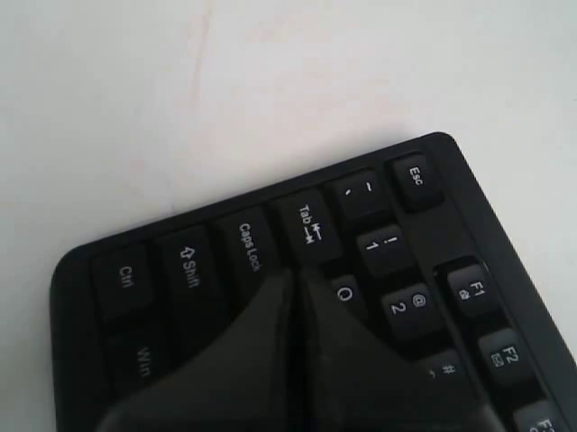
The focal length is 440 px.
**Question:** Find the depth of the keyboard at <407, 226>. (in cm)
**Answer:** Approx. 13.9 centimeters

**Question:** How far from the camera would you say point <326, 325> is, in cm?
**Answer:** Approx. 8.4 centimeters

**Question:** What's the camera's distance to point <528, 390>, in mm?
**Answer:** Approx. 120 millimeters

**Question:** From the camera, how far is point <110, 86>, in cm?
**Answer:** Approx. 17.9 centimeters

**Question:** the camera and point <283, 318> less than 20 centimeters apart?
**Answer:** Yep

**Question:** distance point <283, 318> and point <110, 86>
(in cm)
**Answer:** Approx. 13.3 centimeters

